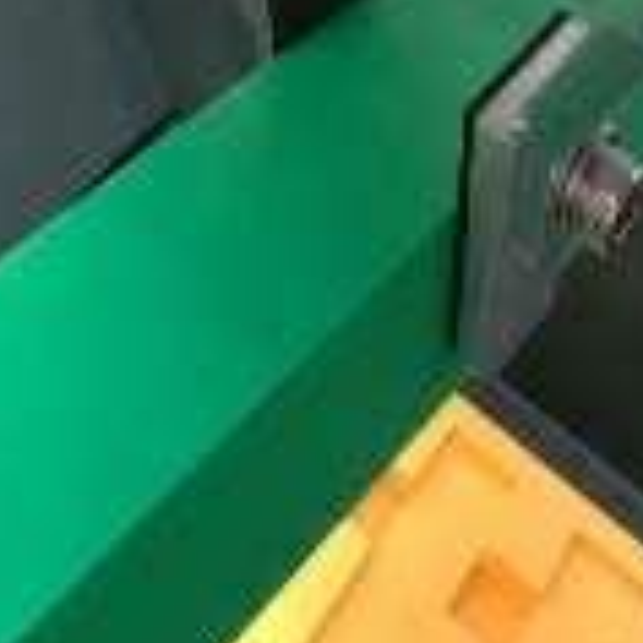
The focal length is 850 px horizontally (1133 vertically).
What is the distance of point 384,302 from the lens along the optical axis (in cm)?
11.1

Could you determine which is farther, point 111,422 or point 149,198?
point 149,198

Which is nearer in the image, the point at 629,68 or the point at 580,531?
the point at 629,68

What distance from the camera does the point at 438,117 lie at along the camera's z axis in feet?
0.415

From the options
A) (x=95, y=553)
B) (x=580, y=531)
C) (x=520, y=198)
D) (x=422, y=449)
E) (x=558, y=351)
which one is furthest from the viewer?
(x=558, y=351)

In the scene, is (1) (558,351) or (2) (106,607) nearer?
(2) (106,607)

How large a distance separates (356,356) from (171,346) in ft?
0.078

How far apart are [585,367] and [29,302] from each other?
401 mm

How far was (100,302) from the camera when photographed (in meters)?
0.107

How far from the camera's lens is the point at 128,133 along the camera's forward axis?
60.5 centimetres

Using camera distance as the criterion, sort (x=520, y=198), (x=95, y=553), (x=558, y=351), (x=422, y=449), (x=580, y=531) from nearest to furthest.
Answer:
(x=95, y=553)
(x=520, y=198)
(x=580, y=531)
(x=422, y=449)
(x=558, y=351)

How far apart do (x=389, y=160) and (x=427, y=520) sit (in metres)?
0.311

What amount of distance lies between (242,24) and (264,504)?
46.0cm

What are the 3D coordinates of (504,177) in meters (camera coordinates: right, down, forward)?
(0.023, -0.013, 0.106)

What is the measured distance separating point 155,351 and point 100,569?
22 mm

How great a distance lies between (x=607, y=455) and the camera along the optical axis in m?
0.476

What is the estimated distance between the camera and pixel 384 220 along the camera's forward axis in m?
0.114

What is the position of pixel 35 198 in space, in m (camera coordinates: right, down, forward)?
(-0.186, -0.059, 0.567)

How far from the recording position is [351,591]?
15.65 inches

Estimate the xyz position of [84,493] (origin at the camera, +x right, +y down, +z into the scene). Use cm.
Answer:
(-2.5, 1.4, 9.1)

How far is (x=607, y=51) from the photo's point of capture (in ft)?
0.350

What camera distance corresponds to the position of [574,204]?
0.111m

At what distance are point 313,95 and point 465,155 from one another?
0.029 m
